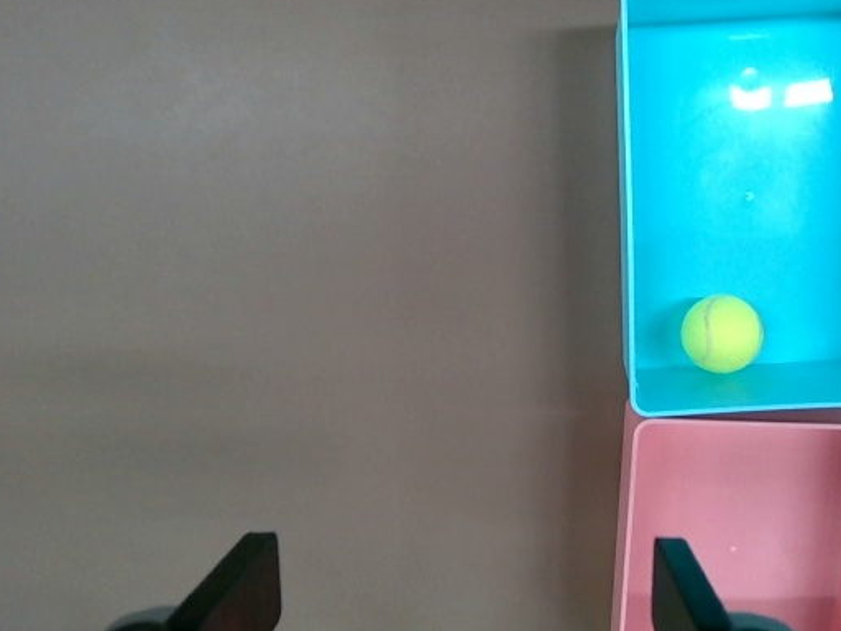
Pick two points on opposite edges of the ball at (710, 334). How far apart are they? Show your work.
True size ≈ 6.4 cm
Endpoints: (680, 334), (762, 334)
Size in pixels = 762 - 680 = 82 px
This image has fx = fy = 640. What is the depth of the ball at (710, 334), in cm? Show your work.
Distance = focal length * true size / size in pixels = 640 * 6.4 / 82 = 50.0 cm
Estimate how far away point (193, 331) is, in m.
0.537
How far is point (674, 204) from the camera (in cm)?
53.2
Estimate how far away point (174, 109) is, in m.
0.503
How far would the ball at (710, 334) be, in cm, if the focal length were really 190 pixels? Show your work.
Distance = focal length * true size / size in pixels = 190 * 6.4 / 82 = 14.8 cm
